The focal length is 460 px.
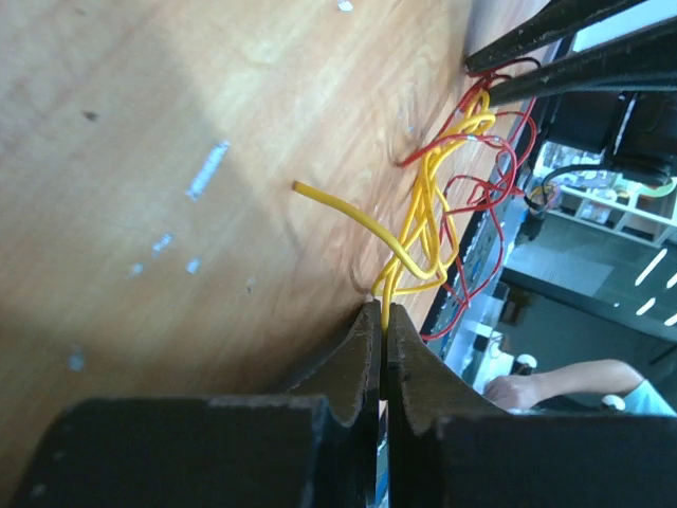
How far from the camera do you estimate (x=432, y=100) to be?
13.2 centimetres

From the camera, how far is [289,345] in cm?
10.3

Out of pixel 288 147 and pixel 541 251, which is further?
pixel 541 251

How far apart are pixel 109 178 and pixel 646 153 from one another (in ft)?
1.445

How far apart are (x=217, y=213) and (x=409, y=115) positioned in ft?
0.240

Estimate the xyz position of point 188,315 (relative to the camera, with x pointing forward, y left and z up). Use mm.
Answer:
(68, 21, -9)

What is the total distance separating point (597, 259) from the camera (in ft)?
13.368

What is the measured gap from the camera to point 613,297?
3941mm

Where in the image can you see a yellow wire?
[420, 228]

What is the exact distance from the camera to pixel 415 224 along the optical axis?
152 mm

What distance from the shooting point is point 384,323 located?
124 millimetres

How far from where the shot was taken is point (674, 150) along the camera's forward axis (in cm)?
35.3

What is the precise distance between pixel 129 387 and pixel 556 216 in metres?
4.803

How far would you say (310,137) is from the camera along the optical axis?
0.262 feet

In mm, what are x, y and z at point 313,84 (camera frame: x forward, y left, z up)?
(75, 4, 27)

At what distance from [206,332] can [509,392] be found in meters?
0.984

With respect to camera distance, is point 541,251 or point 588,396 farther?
point 541,251

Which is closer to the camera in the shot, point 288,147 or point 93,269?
point 93,269
